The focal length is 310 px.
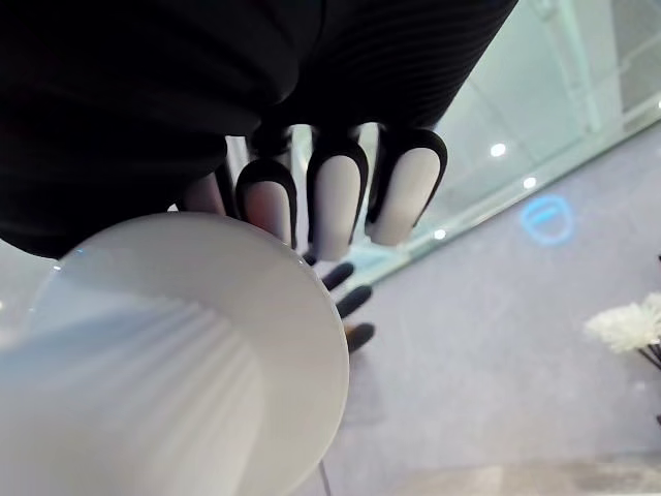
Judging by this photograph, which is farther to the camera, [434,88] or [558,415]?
[558,415]

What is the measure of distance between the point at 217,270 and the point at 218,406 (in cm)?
2.6

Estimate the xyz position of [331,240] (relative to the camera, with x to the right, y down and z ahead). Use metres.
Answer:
(0.003, -0.006, 0.101)

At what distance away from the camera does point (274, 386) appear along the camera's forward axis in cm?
6.7

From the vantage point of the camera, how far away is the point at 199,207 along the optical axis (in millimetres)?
95

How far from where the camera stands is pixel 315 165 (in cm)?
8.7

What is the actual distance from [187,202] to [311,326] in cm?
5.3

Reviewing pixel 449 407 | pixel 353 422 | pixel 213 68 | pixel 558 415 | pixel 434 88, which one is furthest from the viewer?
pixel 353 422

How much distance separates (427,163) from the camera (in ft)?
0.284

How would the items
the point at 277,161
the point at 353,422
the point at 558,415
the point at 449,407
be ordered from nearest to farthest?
1. the point at 277,161
2. the point at 558,415
3. the point at 449,407
4. the point at 353,422

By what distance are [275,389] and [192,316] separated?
0.024 metres

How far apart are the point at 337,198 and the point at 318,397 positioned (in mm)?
53

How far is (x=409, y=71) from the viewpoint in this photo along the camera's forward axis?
0.068m

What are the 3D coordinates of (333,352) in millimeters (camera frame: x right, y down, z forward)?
(2, 22, 72)

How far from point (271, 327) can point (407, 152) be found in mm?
58

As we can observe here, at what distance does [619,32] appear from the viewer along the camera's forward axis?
13.74 inches

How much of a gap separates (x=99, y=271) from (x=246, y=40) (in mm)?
49

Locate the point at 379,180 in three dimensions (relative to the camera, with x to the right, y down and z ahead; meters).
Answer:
(0.017, -0.023, 0.094)

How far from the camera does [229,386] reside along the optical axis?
59 millimetres

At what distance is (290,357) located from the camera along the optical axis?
68 mm

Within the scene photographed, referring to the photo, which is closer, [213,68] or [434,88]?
[213,68]

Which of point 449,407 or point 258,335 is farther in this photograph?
point 449,407

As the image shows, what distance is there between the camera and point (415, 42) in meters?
0.062
